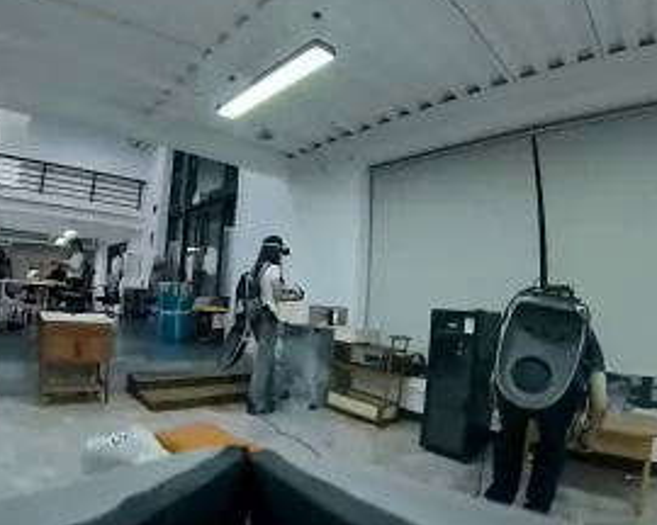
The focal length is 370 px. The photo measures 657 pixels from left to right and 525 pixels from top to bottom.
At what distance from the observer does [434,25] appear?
247.1 centimetres

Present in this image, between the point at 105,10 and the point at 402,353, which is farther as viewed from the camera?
the point at 402,353

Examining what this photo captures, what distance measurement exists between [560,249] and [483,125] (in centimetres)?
133.4

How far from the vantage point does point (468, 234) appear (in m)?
3.69

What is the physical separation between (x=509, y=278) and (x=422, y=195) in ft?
4.24

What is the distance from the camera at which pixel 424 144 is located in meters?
3.87

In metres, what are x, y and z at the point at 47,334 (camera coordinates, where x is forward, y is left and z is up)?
(2.556, 2.434, -0.647)

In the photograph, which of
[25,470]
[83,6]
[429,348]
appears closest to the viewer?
[25,470]

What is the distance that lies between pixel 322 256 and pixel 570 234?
2.74m

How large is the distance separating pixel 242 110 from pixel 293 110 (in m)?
0.98

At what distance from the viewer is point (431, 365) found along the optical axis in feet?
9.46

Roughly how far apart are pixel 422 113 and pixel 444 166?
0.61m

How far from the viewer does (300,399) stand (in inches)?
148.27

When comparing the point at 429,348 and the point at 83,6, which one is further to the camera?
the point at 429,348

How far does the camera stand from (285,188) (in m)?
5.27

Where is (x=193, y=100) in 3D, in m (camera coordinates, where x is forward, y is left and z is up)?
(3.373, 1.321, 1.681)

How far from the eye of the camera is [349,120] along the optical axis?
4.05 metres

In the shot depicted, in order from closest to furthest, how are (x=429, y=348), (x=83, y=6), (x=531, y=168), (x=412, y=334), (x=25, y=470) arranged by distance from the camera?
(x=25, y=470) < (x=83, y=6) < (x=429, y=348) < (x=531, y=168) < (x=412, y=334)

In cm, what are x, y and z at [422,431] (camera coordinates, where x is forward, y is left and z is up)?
(284.5, -79.2, -134.6)

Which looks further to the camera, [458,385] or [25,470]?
[458,385]

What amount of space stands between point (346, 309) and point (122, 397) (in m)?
2.67

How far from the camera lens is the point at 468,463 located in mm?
2560

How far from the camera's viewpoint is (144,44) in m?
2.45
